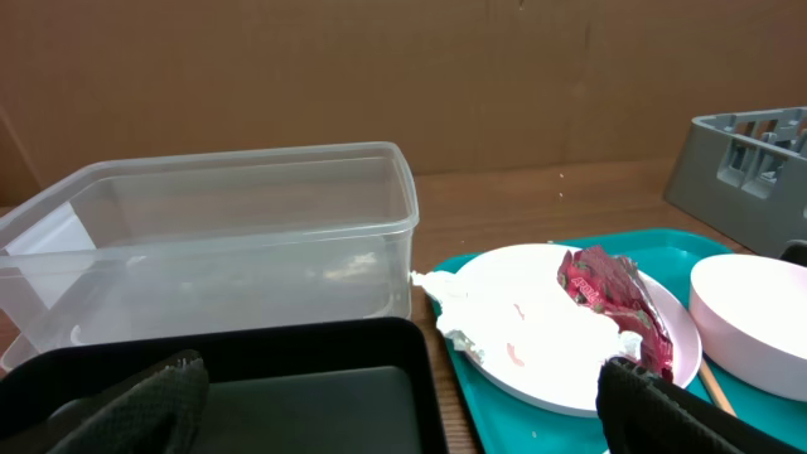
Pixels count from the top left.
With the plate at pixel (508, 278) as the reference, is the teal tray at pixel (517, 428) down or up on screen? Answer in JSON. Answer: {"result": "down"}
Would you say the plate at pixel (508, 278) sits to the left of the claw? Answer in JSON. Answer: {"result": false}
Looking at the teal tray at pixel (517, 428), would the plate at pixel (508, 278) have to come closer to the camera or go farther from it to end up there? Answer in JSON. Answer: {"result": "closer"}
